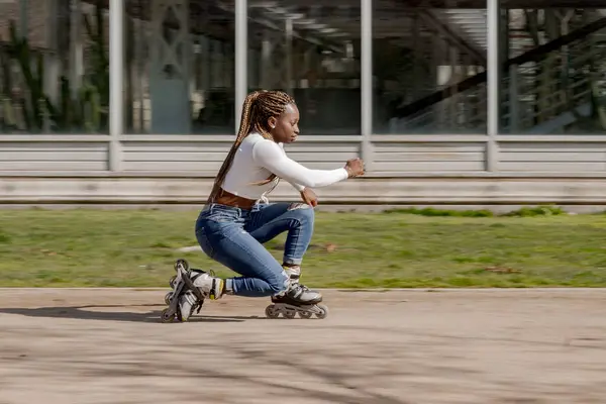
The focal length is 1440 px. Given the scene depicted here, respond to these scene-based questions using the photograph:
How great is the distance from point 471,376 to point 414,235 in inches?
287

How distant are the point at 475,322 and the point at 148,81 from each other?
10768 millimetres

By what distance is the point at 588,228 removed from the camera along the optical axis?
582 inches

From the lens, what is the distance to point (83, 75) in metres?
18.5

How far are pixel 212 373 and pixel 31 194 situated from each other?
11175 mm

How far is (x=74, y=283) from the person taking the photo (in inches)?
426

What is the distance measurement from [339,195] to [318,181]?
29.1ft

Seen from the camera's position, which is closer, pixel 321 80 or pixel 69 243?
pixel 69 243

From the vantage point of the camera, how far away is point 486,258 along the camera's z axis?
1226cm

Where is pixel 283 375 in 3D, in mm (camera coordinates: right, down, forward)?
(-92, 808, 6727)

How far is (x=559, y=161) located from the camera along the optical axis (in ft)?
60.1

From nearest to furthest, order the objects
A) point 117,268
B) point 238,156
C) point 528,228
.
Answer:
point 238,156 < point 117,268 < point 528,228

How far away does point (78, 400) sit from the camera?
614 cm

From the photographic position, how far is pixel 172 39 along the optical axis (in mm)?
18562

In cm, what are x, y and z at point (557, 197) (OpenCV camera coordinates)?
(307, -5, 1742)

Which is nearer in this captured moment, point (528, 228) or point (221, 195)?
point (221, 195)

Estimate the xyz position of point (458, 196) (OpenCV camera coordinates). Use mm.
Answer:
(1881, -67, 17500)

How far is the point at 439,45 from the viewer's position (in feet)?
60.4

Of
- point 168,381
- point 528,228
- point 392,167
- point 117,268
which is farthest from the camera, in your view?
point 392,167

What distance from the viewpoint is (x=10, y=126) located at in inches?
729

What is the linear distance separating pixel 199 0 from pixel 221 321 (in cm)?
1022

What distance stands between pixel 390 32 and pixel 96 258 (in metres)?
7.15
